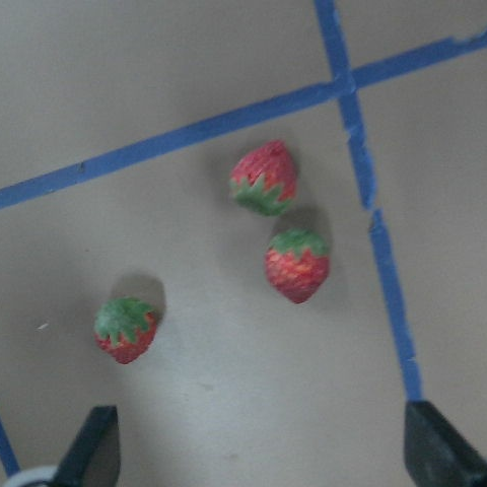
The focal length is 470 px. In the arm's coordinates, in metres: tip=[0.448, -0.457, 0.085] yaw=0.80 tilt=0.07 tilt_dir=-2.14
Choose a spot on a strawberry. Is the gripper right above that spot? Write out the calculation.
Strawberry: pixel (296, 259)
Going straight down, the gripper lands at: (259, 331)
Offset right in the picture ≈ 0.018 m
Offset up in the picture ≈ 0.044 m
Picture right, in the arm's axes = (cos(yaw), sin(yaw)) = (cos(0.80), sin(0.80)) = (0.697, 0.717)
Picture up, in the arm's axes = (-sin(yaw), cos(yaw)) = (-0.717, 0.697)
Move = offset right * picture right + offset up * picture up = 0.018 * (0.697, 0.717) + 0.044 * (-0.717, 0.697) = (-0.019, 0.044) m
New position = tip + move = (0.448, -0.457) + (-0.019, 0.044) = (0.429, -0.413) m
Distance to move = sqrt((-0.019)^2 + 0.044^2) = 0.048 m
Lined up (within 0.02 m)? 0.048 >= 0.02, so no
